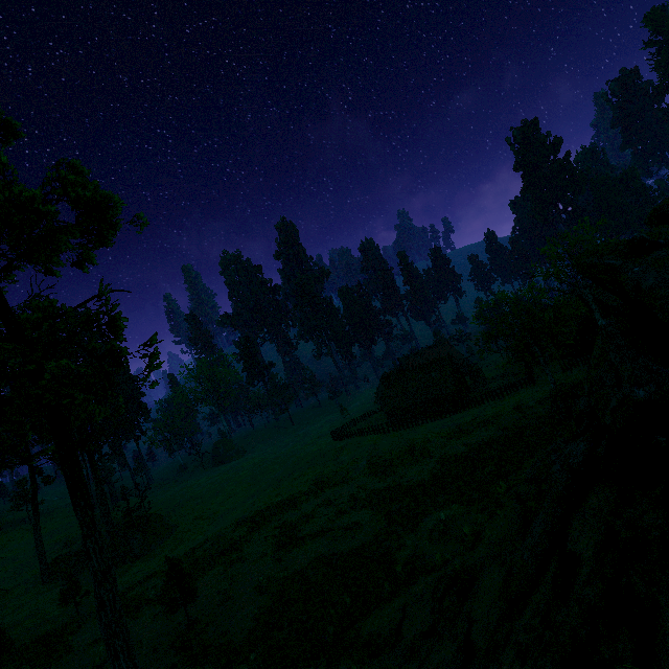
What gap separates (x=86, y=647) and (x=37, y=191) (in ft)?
86.5

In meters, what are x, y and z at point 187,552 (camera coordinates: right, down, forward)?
(-13.66, 20.27, 31.11)

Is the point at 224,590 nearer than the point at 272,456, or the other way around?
the point at 224,590

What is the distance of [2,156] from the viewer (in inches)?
403

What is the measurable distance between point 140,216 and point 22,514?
86.9 metres

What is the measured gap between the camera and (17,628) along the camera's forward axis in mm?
27500

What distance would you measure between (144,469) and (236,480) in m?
34.9

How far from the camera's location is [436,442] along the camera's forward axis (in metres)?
34.6

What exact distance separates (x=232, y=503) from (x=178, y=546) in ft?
26.6

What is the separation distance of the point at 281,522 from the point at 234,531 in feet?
18.1

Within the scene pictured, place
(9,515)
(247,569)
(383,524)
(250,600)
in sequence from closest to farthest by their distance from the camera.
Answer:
(250,600), (383,524), (247,569), (9,515)

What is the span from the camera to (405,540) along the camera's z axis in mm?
15164

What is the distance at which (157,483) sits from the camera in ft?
243

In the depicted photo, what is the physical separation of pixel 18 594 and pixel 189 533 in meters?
19.8

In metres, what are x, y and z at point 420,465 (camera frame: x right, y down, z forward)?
(7.84, 11.93, 30.42)

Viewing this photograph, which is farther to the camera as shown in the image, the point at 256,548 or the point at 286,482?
the point at 286,482

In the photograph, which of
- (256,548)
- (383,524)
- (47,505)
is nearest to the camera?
(383,524)

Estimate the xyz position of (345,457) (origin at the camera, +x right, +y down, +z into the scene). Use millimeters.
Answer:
(1287, 14401, 39219)

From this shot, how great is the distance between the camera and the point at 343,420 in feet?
231

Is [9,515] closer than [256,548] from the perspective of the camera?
No

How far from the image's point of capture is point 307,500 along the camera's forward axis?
3219 centimetres

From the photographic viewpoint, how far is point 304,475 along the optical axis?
39938 mm

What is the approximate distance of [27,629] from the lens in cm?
2705
